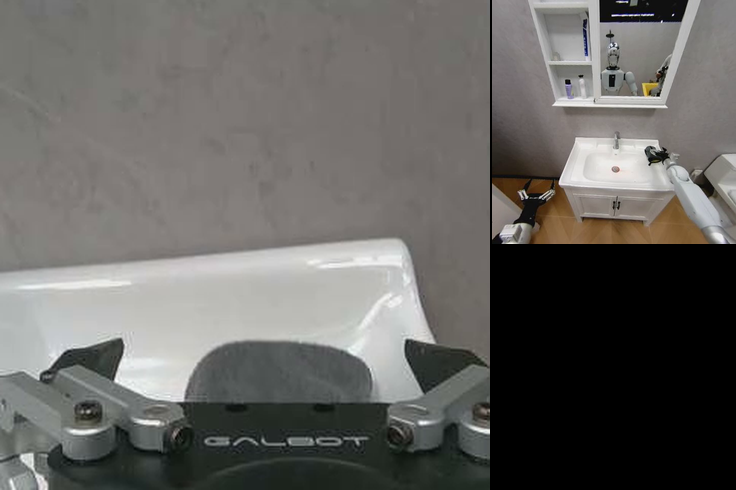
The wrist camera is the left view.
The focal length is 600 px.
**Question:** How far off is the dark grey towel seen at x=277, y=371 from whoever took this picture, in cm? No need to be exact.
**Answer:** 27 cm.

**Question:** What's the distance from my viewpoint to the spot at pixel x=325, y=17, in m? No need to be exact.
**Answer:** 0.30 m.

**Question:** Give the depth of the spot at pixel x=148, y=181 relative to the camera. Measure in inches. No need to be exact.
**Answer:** 13 in.

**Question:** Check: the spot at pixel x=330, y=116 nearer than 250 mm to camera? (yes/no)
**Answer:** No.

